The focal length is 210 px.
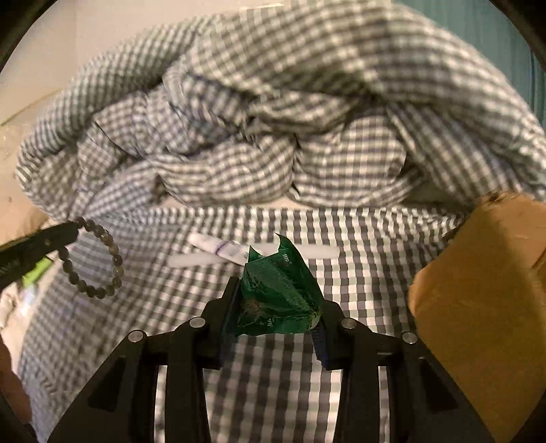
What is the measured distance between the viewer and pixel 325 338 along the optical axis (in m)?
0.071

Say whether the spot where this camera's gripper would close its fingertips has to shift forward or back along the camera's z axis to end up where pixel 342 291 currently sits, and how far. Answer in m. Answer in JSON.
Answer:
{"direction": "forward", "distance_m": 0.091}

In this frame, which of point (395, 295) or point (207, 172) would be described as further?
point (207, 172)

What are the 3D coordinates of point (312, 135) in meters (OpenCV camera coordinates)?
(0.058, -0.137, 0.285)

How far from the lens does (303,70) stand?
0.196m

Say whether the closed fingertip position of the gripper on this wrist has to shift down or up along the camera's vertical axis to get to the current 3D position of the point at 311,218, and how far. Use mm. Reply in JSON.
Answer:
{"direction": "up", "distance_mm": 51}

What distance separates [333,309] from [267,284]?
0.033 meters

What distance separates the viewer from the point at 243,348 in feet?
0.603

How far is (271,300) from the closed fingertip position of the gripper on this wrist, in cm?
3.9

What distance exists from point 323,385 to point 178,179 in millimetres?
347

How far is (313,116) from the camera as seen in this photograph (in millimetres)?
241

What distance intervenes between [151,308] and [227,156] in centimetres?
25.0

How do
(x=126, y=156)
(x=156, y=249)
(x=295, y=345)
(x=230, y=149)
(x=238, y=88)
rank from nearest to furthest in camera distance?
(x=295, y=345)
(x=238, y=88)
(x=156, y=249)
(x=230, y=149)
(x=126, y=156)

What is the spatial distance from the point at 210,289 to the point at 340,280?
15.4 cm

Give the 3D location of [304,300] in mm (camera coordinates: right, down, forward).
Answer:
(13, 31, 86)

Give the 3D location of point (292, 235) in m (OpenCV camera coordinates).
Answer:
(0.027, 0.010, 0.285)

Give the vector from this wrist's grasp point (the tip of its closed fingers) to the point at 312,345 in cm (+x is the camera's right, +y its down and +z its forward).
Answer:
(3.7, 7.7, 5.2)

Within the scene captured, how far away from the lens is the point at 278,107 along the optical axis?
23.8 cm

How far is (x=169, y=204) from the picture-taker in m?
0.392

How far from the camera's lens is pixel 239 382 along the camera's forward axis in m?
0.156

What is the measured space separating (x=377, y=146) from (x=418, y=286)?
197mm

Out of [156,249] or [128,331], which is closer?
[128,331]

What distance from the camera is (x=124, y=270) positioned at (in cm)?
26.9

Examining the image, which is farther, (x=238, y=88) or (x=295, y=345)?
(x=238, y=88)

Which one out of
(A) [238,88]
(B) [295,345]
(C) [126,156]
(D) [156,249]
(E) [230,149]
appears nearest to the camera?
(B) [295,345]

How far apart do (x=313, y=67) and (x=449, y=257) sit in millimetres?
237

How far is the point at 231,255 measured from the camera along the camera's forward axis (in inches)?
9.84
